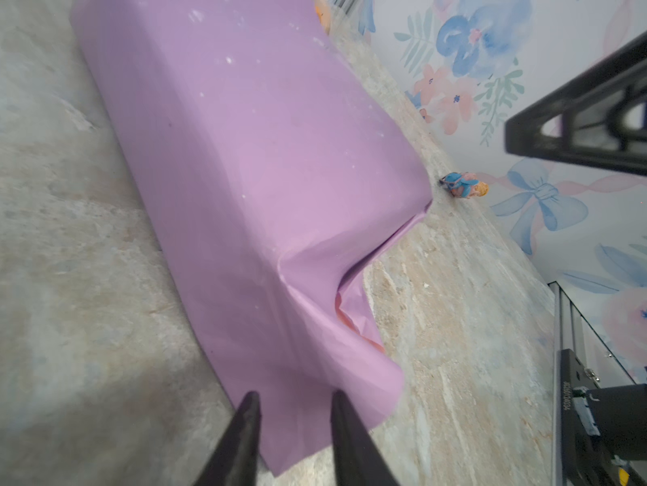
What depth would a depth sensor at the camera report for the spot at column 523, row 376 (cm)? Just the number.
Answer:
31.9
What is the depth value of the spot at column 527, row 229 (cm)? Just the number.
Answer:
59.4
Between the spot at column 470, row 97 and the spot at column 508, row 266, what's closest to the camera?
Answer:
spot at column 508, row 266
